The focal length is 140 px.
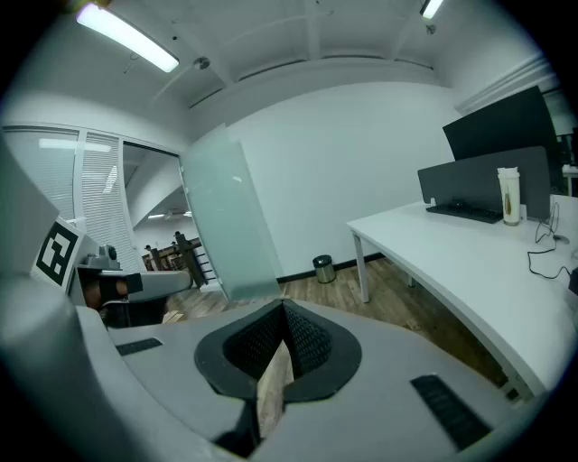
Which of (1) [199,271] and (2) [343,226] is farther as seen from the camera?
(1) [199,271]

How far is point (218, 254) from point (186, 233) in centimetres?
235.7

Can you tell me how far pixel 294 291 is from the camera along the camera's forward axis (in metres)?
1.647

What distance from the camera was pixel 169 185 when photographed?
7.313 ft

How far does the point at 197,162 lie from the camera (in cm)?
156.0

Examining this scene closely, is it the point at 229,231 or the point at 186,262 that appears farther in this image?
the point at 186,262

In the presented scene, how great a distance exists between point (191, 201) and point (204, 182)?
0.356m

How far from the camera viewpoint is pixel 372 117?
133.8cm

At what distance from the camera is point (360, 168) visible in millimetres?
1493

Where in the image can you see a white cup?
(510,196)

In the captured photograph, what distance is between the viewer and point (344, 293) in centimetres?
129.7

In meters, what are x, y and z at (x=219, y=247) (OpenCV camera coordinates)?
(-0.875, 0.216, 1.701)

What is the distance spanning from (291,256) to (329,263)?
52.6 cm

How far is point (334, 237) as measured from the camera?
67.21 inches

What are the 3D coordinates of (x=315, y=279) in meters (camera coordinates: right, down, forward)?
(0.392, 0.644, 1.761)

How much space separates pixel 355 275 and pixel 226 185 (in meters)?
1.904

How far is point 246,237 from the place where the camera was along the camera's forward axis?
5.266 ft

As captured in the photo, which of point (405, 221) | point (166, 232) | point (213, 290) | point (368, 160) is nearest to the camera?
point (405, 221)
